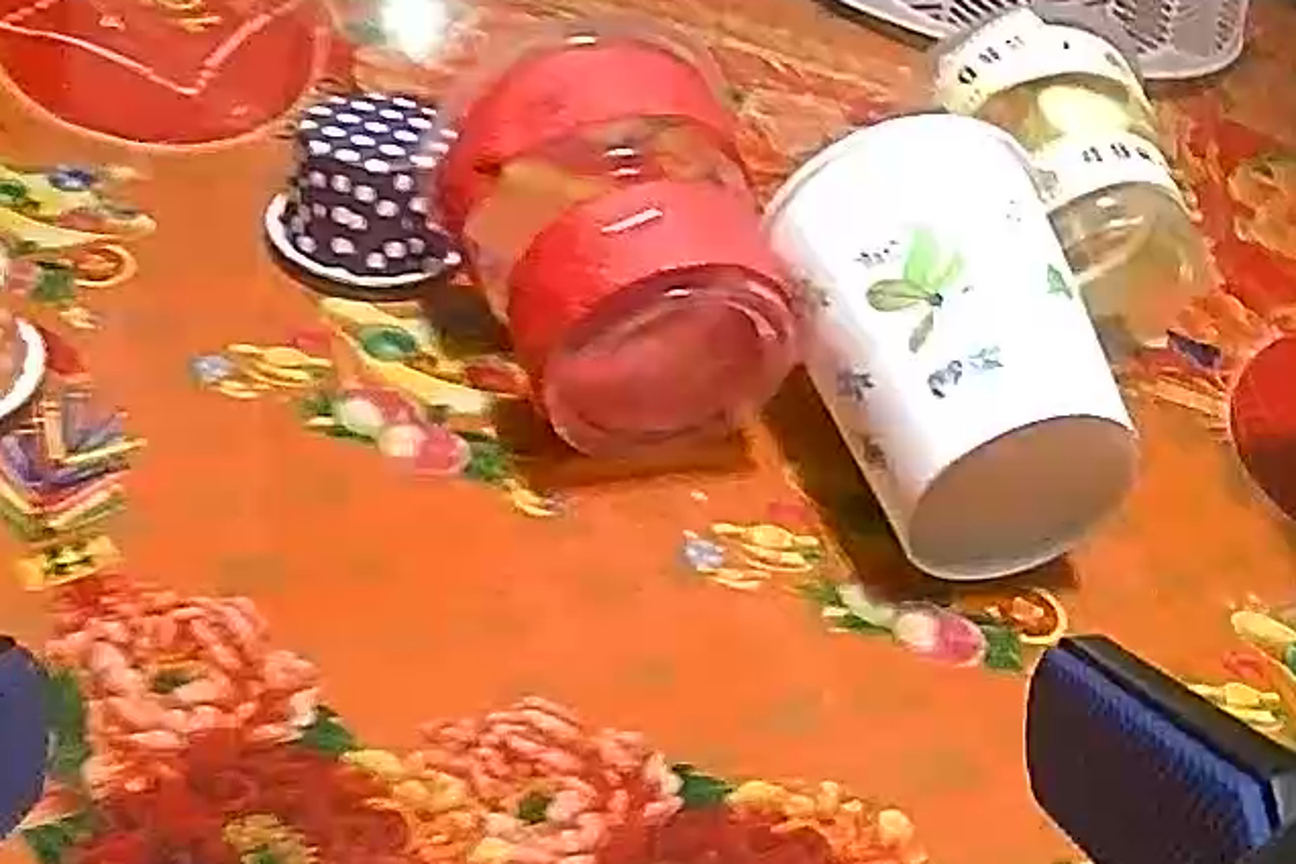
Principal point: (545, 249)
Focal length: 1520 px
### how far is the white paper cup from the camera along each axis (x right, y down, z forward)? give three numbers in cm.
(7.9, 0.7, 28.0)

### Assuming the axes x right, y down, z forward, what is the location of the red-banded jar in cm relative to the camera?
(1.7, -1.1, 28.8)

